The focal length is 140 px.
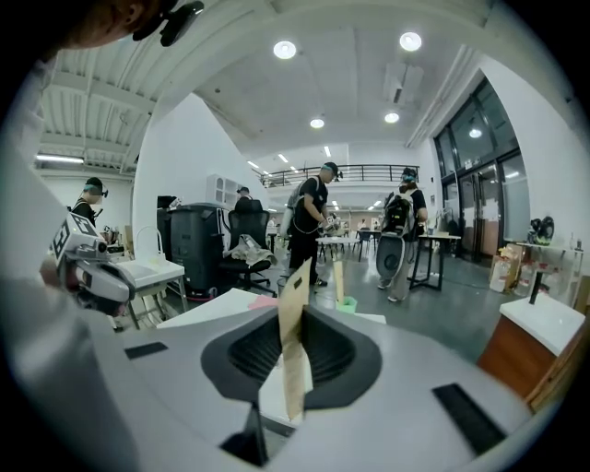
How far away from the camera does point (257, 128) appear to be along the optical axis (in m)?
5.646

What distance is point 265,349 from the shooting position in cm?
7.7

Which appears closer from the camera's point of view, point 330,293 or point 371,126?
point 330,293

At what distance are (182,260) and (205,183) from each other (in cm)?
200.5

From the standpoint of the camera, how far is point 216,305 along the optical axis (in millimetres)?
514

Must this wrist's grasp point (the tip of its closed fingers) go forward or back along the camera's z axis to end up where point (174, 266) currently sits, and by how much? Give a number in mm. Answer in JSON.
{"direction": "forward", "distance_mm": 775}

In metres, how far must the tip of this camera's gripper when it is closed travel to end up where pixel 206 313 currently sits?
0.548

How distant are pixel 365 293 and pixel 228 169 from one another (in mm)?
3843

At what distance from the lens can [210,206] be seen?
1.387 meters

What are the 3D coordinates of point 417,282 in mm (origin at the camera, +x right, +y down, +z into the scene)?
(1706, 651, 1555)

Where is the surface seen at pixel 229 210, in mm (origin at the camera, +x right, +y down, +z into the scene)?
(-888, -342, 1700)

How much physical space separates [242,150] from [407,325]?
9214mm

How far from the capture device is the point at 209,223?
1.357 metres

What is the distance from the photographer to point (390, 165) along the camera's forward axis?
503.1 centimetres

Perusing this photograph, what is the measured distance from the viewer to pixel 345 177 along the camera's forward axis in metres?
6.122

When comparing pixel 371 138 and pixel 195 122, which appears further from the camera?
pixel 371 138

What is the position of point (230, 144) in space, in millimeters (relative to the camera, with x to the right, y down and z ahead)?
(-1740, -2410, 3025)

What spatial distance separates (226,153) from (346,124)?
5.198 m

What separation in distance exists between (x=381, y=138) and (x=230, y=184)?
21.519ft

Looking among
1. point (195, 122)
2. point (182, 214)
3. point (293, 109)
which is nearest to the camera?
point (182, 214)

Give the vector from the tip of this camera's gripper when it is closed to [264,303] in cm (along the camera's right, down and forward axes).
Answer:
(-13.2, 23.1, 44.0)

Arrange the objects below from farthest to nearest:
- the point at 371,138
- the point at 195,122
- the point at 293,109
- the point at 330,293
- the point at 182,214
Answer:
the point at 371,138 > the point at 293,109 > the point at 195,122 > the point at 330,293 > the point at 182,214

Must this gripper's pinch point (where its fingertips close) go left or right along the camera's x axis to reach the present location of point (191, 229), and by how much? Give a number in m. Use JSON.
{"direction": "left", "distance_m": 1.074}

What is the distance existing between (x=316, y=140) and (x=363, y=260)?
19.975 ft

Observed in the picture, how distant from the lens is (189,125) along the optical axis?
1871 millimetres

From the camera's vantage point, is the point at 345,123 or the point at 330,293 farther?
the point at 345,123

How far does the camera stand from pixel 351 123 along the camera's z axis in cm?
475.2
